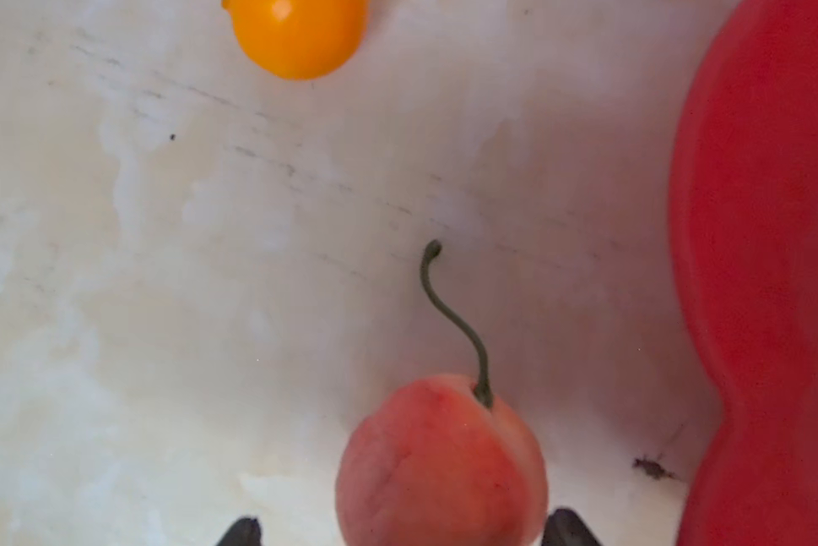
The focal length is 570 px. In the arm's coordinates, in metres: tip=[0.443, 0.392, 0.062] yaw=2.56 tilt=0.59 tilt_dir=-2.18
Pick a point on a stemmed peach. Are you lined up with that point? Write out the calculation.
Stemmed peach: pixel (439, 484)
Spot straight below the gripper: (396, 531)
Gap right in the image ≈ 0.007 m
Gap up in the image ≈ 0.007 m
Image right, in the arm's axes = (cos(yaw), sin(yaw)) = (cos(2.56), sin(2.56)) = (-0.836, 0.549)
Image up, in the arm's axes = (-sin(yaw), cos(yaw)) = (-0.549, -0.836)
Move = gap right × image right + gap up × image up = 0.007 × (-0.836, 0.549) + 0.007 × (-0.549, -0.836) = (-0.010, -0.002) m
New position = tip + move = (0.443, 0.392) + (-0.010, -0.002) = (0.433, 0.390) m
Distance to move = √((-0.010)² + (-0.002)²) = 0.010 m
Lined up (within 0.02 m)? 0.010 < 0.02, so yes
